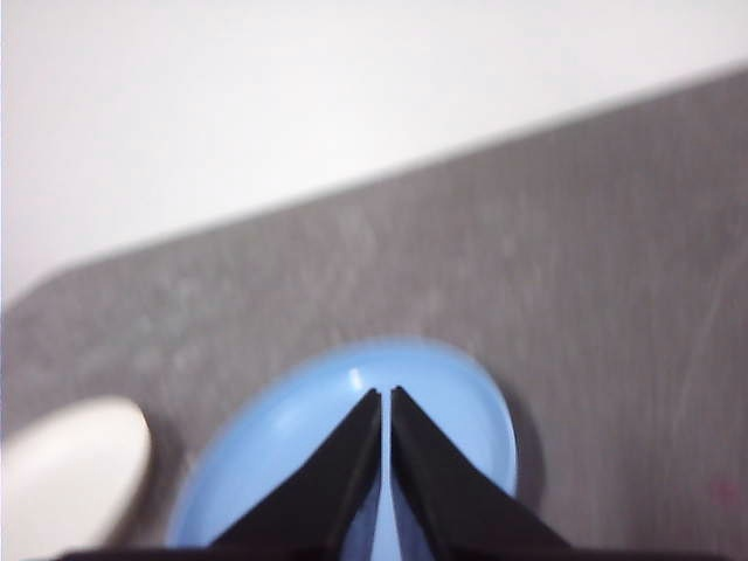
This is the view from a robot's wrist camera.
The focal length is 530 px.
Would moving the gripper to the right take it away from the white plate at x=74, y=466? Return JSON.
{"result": true}

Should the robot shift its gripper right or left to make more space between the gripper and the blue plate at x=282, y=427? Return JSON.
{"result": "right"}

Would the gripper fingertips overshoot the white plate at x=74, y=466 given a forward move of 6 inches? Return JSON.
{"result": false}

